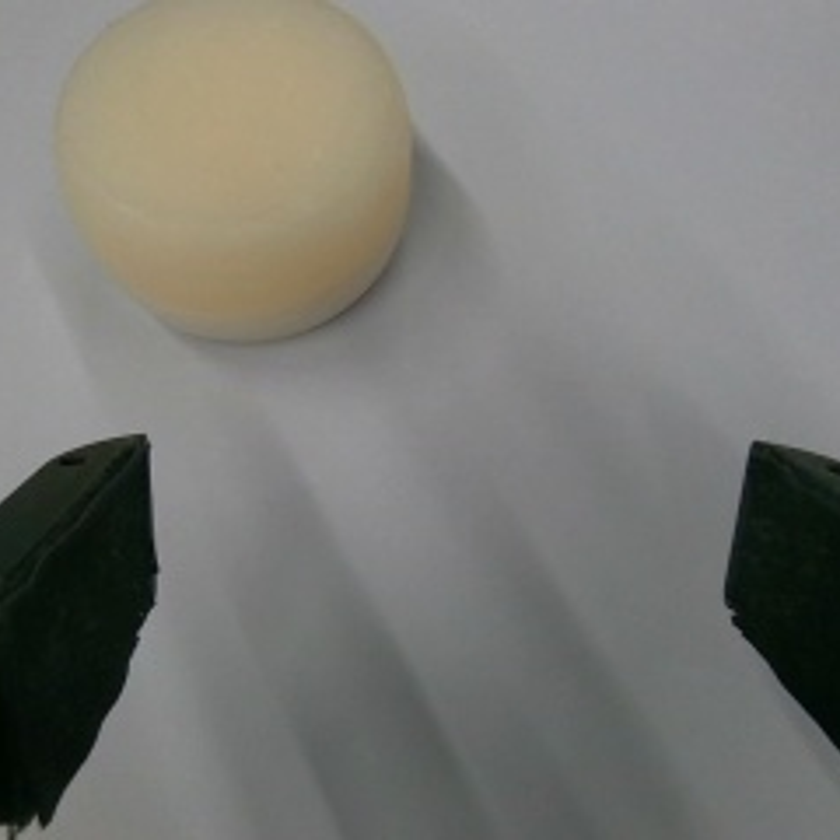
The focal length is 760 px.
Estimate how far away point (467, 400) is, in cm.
14.6
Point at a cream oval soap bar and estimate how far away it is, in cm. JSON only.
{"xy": [236, 131], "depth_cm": 12.4}
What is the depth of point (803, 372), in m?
0.14
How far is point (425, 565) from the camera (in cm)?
13.5
